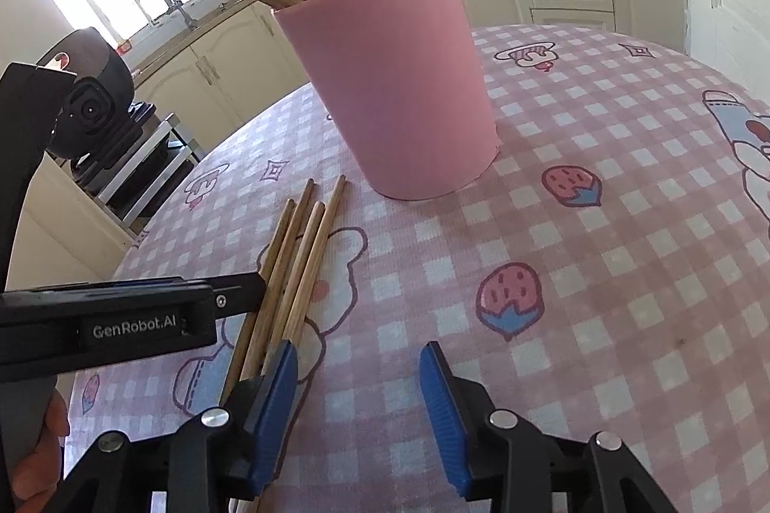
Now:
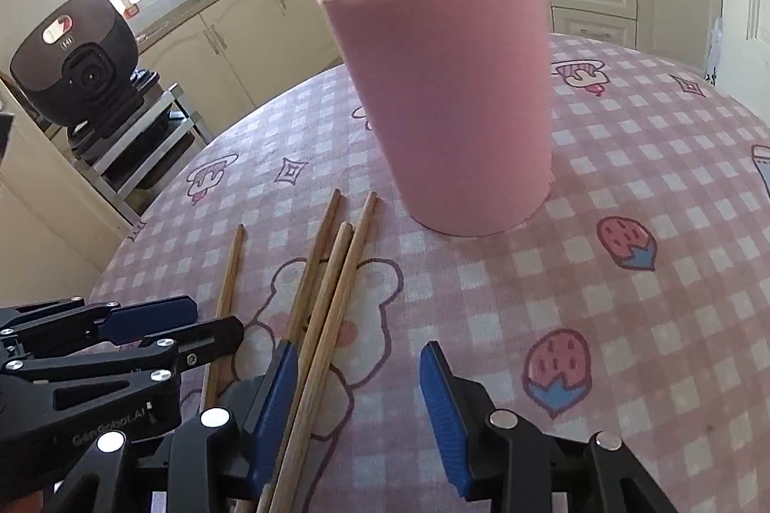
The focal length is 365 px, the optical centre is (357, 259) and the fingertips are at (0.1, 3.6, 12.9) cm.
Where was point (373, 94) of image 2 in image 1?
[324, 86]
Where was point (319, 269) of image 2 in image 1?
[295, 244]
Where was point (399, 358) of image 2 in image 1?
[365, 304]
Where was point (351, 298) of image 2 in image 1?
[323, 262]
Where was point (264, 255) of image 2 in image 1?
[251, 239]
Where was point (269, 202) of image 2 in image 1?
[255, 197]
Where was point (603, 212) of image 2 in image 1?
[548, 164]
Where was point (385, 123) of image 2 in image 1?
[338, 111]
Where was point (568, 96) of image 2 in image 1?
[518, 75]
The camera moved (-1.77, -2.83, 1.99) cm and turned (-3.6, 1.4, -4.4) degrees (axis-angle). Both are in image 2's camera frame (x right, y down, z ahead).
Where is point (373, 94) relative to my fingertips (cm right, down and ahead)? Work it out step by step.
Same point in image 1: (324, 86)
Lens distortion: too large to triangulate
Depth by eye ≈ 11.7 cm
Right of the camera ≈ 0.6 cm
Down from the camera ≈ -5.7 cm
From the fingertips = (right, down, depth) - fingertips = (0.6, -5.7, 11.7) - (0.1, 3.6, 12.9) = (0.5, -9.3, -1.2) cm
Between the fingers? no
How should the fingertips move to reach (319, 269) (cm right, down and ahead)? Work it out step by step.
Same point in image 1: (295, 244)
Lens distortion: small
Corrected for the turn = (295, 244) rotated by (3.6, -1.4, 4.4) degrees = (288, 216)
Shift in y = 216 - 269 = -53 px
Pixels from centre = 216 - 259 = -43 px
Depth = (focal length × move down - pixels from centre × move ahead) / shift = (365 × (-2.83) - (-43) × 1.99) / (-53) = (-1032.95 - (-85.57)) / (-53) = -947.38 / (-53) = 17.9 cm
Right of the camera = (x - centre x) × depth / focal length = (319 - 357) × 17.9 / 365 = -1.9 cm
Down from the camera = (y - centre y) × depth / focal length = (269 - 259) × 17.9 / 365 = 0.5 cm
From the fingertips = (right, down, depth) - fingertips = (-1.9, 0.5, 17.9) - (0.1, 3.6, 12.9) = (-2.0, -3.1, 5.0) cm
Between the fingers? no
